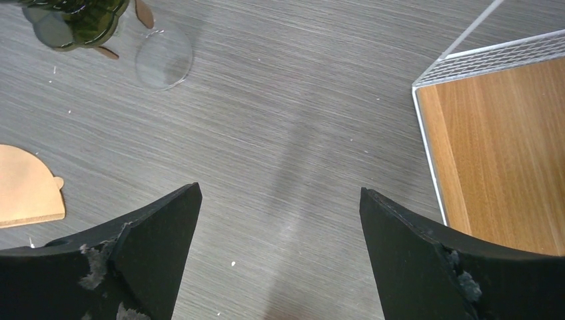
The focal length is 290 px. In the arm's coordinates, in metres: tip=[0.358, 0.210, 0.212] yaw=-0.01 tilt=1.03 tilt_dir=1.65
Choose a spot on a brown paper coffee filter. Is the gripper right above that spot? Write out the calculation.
Brown paper coffee filter: pixel (32, 205)
Spot straight below the gripper: (305, 198)
Offset right in the image: about -0.371 m
Offset up in the image: about -0.010 m
Image right, in the arm's axes = (cos(yaw), sin(yaw)) = (cos(-0.01), sin(-0.01)) = (1.000, -0.010)
Image up, in the arm's axes = (-sin(yaw), cos(yaw)) = (0.010, 1.000)
Move = offset right * image right + offset up * image up = -0.371 * (1.000, -0.010) + (-0.010) * (0.010, 1.000) = (-0.371, -0.006) m
Target = tip + move = (0.358, 0.210) + (-0.371, -0.006) = (-0.013, 0.204) m
Distance to move = sqrt((-0.371)^2 + (-0.006)^2) = 0.371 m
Lined up (within 0.02 m)? 0.371 >= 0.02, so no
